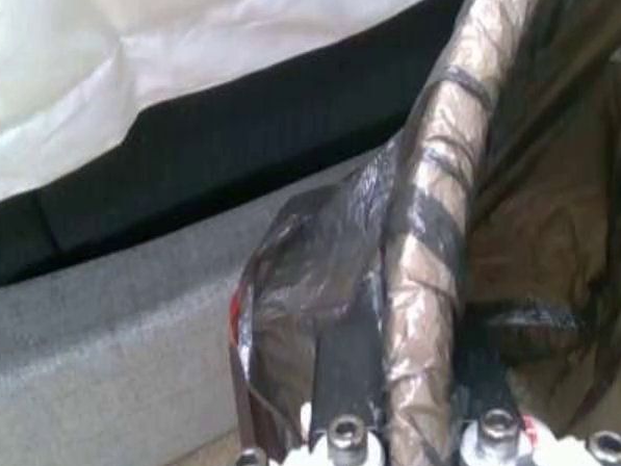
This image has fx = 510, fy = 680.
Are the camera and the surface at (21, 410) separated by more than 5.6 in?
Yep.
depth of the surface at (60, 53)
I'd say 7.9 in.
Tell me the distance from the viewpoint to the surface at (49, 60).
It's roughly 7.9 in from the lens.
